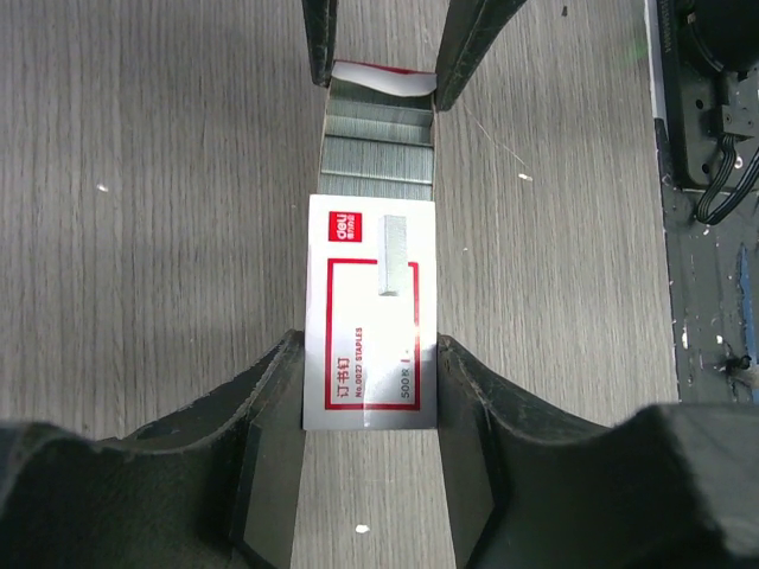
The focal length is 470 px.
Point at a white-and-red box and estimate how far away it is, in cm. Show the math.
Pixel: (370, 340)
Opposite edges: (370, 198), (370, 428)
Apparent size = 428 - 198 = 230 px
True size ≈ 6.6 cm
Distance from the camera = focal length * true size / apparent size = 470 * 6.6 / 230 = 13.5 cm
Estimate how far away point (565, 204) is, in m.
0.249
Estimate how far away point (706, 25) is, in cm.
26.8
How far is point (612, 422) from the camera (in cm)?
24.6
